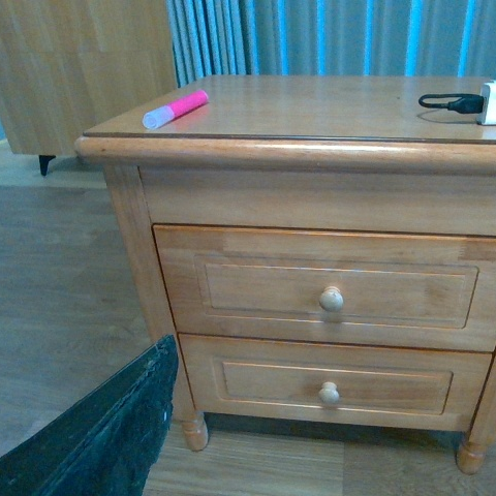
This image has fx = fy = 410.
[request] What is the lateral distance, with direction, from the gripper tips to the top drawer located at <341, 284>?
[reply] Right 2.9 centimeters
[request] Along the approach axis, how far is the top drawer located at <341, 284> ahead of the jaws?
[reply] About 28.2 centimeters
[request] Give the along-axis distance from the fingertip plane to the dresser located at <326, 155>.
[reply] About 26.6 centimeters
